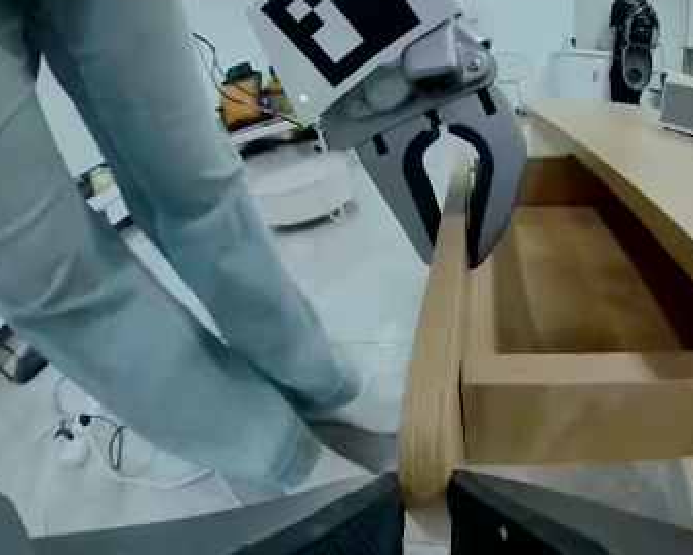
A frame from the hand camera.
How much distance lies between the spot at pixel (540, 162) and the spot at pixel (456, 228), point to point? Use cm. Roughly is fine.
Approximately 24 cm.

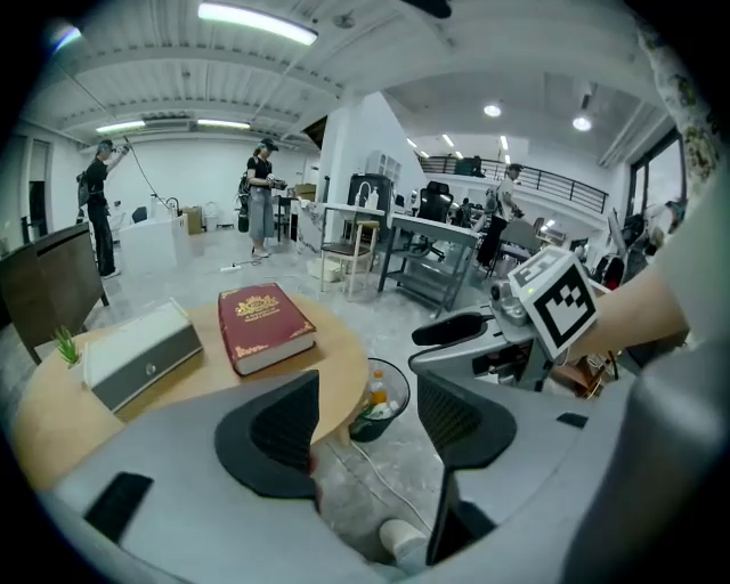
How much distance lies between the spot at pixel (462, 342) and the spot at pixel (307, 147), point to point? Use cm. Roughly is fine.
Approximately 642 cm.

